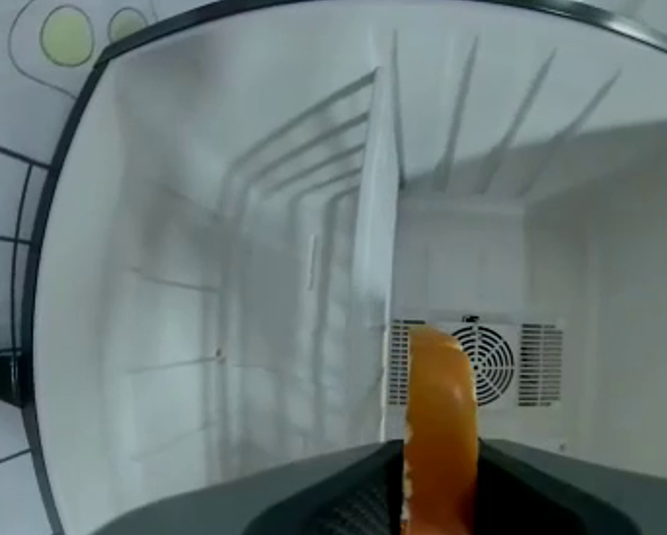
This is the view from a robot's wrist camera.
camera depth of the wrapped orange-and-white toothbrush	Not found
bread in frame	Yes
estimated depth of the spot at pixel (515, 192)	23.5cm
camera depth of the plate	Plate not visible
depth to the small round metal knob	Can't see any small round metal knob
